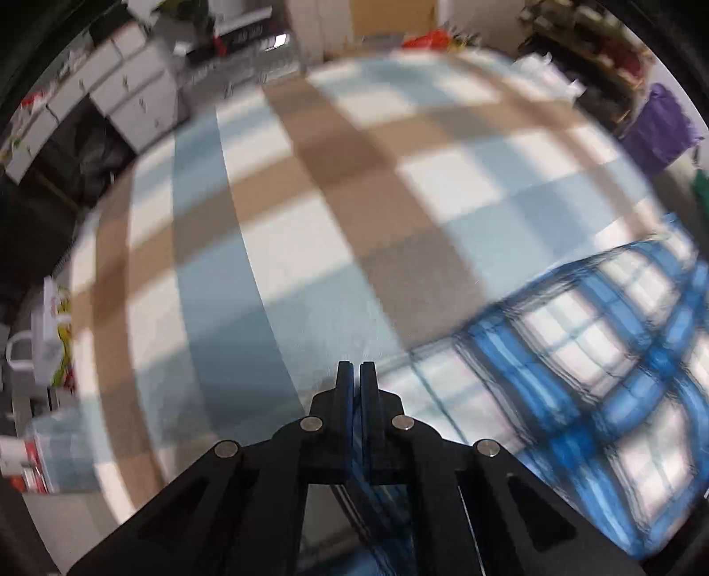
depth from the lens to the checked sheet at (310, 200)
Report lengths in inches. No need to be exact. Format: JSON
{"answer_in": 7}

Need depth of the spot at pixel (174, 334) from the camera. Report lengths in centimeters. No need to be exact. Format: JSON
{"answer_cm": 15}

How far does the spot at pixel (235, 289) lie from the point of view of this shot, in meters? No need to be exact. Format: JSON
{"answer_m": 0.16}

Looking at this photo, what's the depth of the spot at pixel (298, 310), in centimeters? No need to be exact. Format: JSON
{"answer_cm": 15}

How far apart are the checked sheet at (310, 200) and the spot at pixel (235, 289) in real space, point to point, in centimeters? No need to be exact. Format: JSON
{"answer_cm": 8}

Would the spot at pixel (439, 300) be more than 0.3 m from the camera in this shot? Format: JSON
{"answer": false}

